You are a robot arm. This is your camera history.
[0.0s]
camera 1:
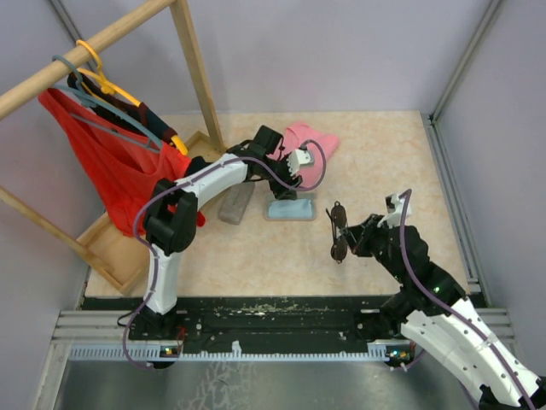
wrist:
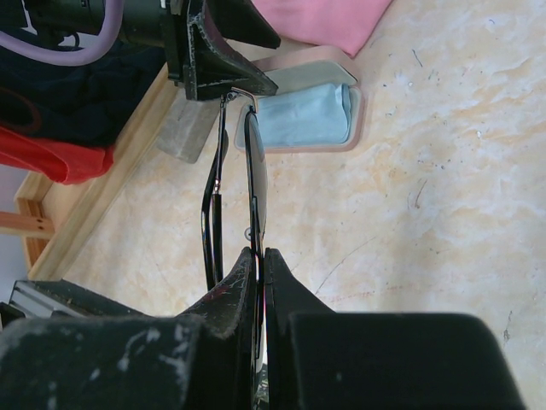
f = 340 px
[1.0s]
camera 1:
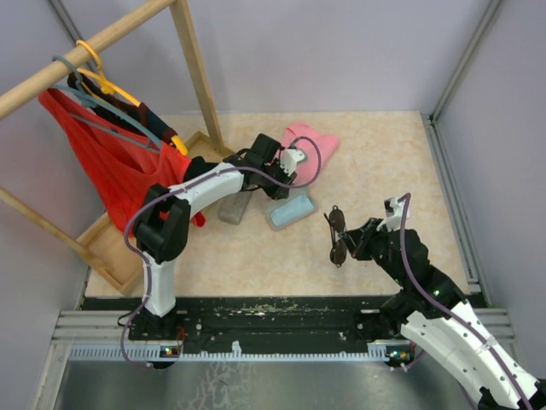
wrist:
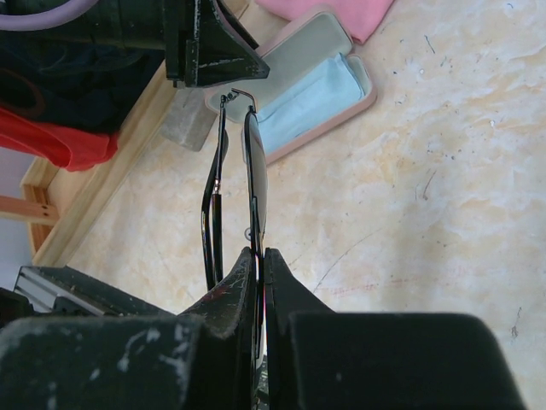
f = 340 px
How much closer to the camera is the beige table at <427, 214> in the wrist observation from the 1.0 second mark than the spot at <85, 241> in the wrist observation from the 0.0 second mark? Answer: 31.2 cm
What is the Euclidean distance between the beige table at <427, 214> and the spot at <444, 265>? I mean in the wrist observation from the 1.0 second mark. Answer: ~4.5 cm
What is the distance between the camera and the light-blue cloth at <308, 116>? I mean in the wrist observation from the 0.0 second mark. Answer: ~38.2 cm
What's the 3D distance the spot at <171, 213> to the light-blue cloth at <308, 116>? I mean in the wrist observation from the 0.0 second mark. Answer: ~24.4 cm
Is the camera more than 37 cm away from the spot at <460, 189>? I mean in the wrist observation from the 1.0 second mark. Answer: no
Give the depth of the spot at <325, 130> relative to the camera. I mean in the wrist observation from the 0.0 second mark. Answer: ~36.8 cm
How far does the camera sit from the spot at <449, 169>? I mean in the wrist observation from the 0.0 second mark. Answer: ~29.3 cm
